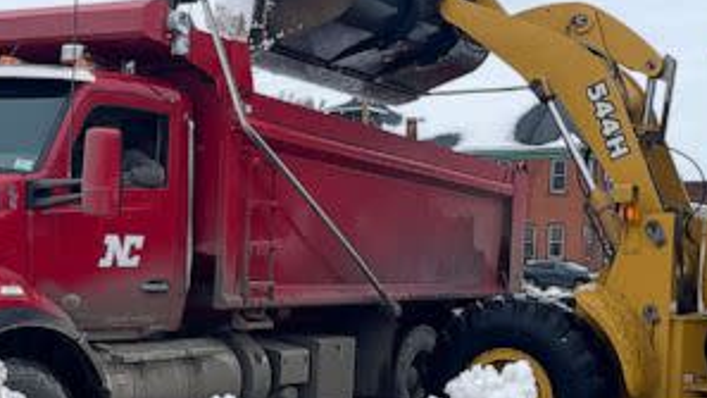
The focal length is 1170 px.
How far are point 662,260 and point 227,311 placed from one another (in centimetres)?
296

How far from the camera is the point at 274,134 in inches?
317

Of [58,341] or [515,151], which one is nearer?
[58,341]

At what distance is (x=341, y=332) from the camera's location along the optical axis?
31.6 feet

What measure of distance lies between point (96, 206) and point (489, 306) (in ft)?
9.93

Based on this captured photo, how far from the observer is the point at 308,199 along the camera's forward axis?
8131mm

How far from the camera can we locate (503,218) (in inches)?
451

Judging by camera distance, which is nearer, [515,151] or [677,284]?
[677,284]

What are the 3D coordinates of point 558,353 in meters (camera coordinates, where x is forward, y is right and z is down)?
(7.62, 1.35, 1.02)

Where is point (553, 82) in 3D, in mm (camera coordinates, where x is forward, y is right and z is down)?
(8304, 1416, -824)

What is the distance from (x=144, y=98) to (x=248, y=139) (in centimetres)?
81

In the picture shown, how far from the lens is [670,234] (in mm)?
7679

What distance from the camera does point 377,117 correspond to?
433 inches

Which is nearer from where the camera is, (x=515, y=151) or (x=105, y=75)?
(x=105, y=75)

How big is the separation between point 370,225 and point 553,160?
122 feet

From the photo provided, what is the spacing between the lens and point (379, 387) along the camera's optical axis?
9.72 metres

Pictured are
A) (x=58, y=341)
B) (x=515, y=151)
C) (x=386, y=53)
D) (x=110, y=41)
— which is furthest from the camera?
(x=515, y=151)

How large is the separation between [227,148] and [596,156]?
256 cm

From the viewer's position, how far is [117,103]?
23.5 feet

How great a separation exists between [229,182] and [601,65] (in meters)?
2.71

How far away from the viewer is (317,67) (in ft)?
29.6

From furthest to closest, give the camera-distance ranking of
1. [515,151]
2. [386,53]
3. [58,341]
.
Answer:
[515,151], [386,53], [58,341]

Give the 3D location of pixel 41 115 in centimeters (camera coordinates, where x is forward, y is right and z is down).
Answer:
(692, -181, -48)
